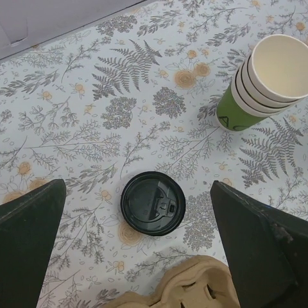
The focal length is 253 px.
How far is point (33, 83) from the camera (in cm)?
44.3
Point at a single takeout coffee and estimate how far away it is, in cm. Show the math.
Location: (152, 203)
Opposite edges: (121, 193), (184, 214)
Size in the image = √((184 - 121)² + (214 - 193)²) = 66 px
True size ≈ 9.8 cm
Distance = focal length × true size / size in the image = 253 × 9.8 / 66 = 37.6 cm
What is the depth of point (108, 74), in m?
0.459
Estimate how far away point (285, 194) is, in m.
0.426
